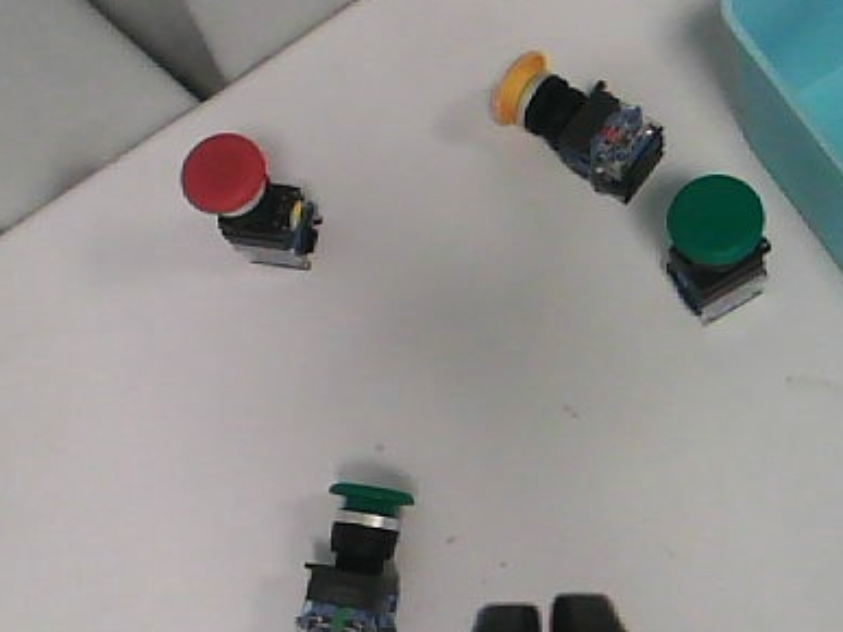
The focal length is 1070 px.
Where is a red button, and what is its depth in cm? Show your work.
Location: (227, 166)
Edge pixels: (181, 173), (266, 173)
Apparent size = 266 - 181 = 85 px
Real size: about 3.8 cm
Depth = focal length * real size / apparent size = 1070 * 3.8 / 85 = 47.8 cm
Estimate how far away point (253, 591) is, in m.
0.488
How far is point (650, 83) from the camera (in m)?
0.526
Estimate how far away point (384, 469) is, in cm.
49.2
